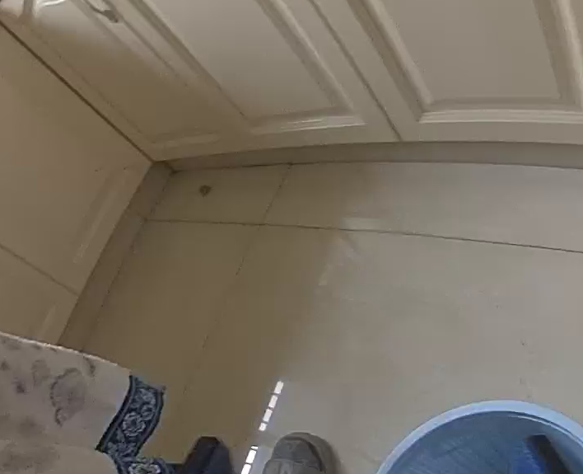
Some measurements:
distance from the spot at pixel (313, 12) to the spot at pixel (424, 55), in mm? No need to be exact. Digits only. 171
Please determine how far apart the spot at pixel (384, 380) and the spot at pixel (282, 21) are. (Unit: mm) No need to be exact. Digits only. 569
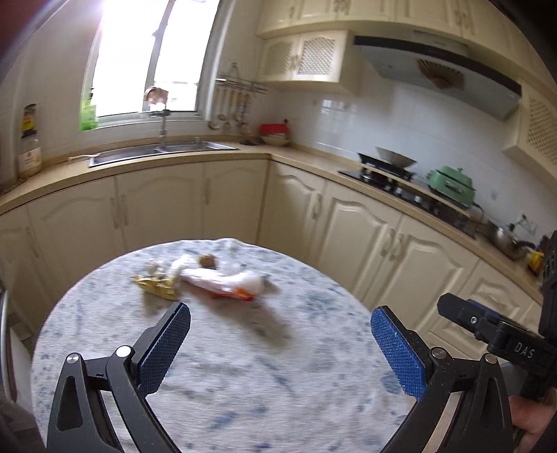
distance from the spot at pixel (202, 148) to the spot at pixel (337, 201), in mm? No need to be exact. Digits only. 751
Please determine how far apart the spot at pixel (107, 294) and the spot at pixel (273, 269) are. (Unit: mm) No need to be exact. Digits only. 298
